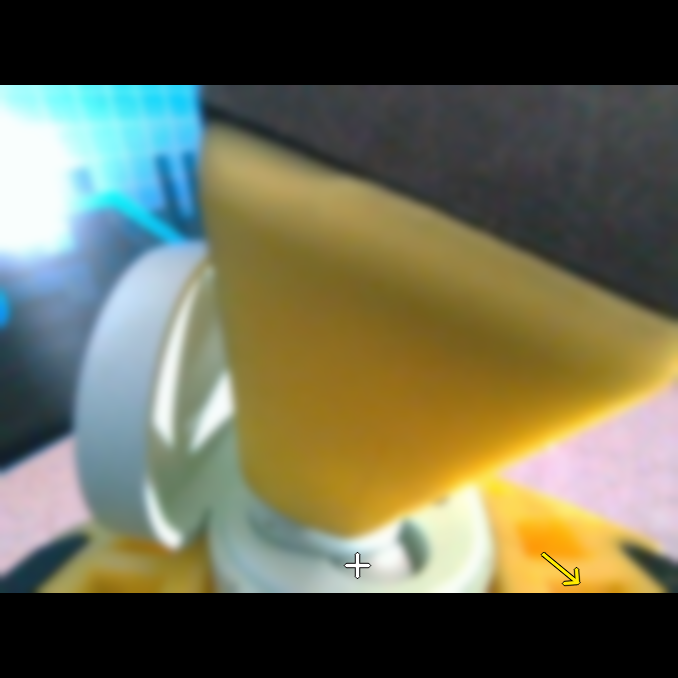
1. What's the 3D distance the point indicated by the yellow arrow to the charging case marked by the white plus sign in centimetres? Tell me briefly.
The distance is about 2.7 cm.
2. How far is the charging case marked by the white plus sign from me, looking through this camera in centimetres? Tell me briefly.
Estimated at 5.2 cm.
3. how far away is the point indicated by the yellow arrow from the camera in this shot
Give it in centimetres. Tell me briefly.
5.3 cm from the camera.
